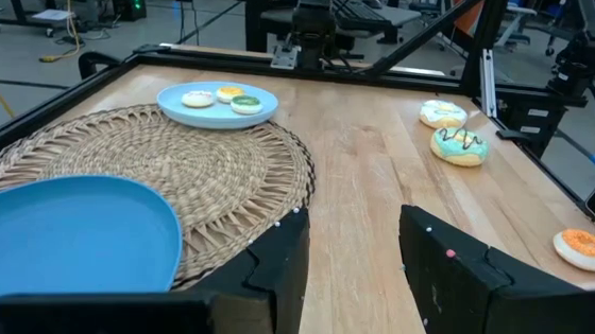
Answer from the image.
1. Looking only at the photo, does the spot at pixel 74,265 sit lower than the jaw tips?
yes
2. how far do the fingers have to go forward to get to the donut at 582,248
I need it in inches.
7.5 inches
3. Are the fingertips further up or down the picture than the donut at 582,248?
up
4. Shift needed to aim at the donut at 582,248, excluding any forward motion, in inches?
right by 9.9 inches / down by 5.8 inches
